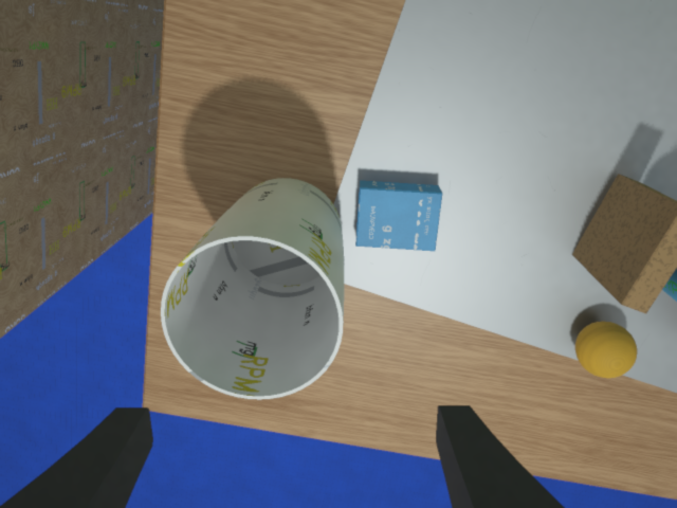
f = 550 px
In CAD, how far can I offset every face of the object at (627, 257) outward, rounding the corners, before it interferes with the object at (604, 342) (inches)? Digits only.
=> 1.6
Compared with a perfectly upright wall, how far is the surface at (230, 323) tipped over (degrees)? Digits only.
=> 2
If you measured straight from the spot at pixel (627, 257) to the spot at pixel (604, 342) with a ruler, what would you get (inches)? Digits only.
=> 3.1
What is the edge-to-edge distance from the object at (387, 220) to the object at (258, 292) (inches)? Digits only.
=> 0.3
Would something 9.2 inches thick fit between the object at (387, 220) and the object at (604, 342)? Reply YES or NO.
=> NO
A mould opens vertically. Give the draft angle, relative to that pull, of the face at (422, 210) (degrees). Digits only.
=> 90
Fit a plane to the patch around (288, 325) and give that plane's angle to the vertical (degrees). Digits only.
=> 2
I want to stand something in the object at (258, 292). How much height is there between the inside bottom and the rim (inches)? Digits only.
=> 5.0
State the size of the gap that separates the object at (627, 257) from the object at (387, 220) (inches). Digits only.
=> 3.9
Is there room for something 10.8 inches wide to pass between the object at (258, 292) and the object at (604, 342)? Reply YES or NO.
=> NO
